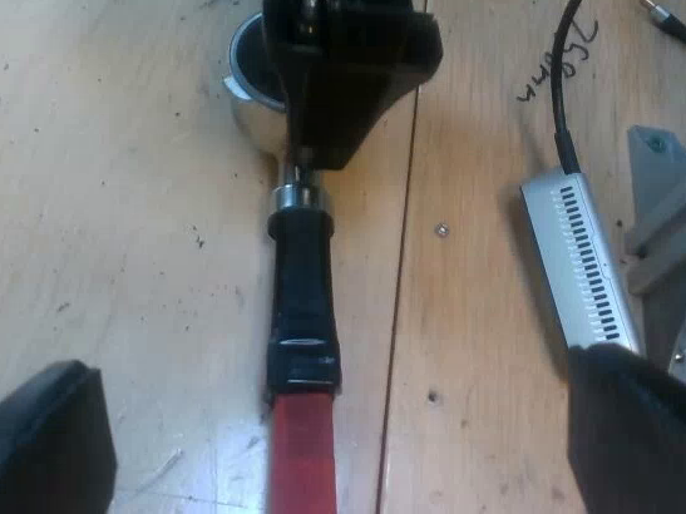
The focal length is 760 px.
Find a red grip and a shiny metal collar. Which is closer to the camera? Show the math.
Red grip: at (305, 464), depth ~ 25.2 cm
Shiny metal collar: at (299, 194), depth ~ 29.0 cm
Compare the depths: 25.2 < 29.0
Closer to the camera: red grip
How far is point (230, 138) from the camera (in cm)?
32.7
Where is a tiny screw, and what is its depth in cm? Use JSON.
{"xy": [442, 228], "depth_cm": 32.1}
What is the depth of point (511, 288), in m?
0.31
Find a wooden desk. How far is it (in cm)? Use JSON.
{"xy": [57, 163], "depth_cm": 31.0}
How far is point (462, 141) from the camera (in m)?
0.34
